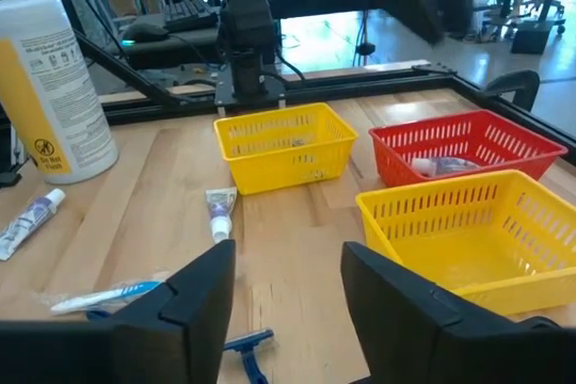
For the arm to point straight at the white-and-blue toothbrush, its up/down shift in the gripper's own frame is 131 millimetres down.
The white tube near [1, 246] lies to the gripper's left.
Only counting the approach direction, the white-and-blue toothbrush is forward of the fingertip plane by 141 millimetres.
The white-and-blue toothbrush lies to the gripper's left.
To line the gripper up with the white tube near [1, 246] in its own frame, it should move 283 millimetres left and 123 millimetres down.
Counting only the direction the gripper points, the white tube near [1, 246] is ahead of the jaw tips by 221 millimetres.
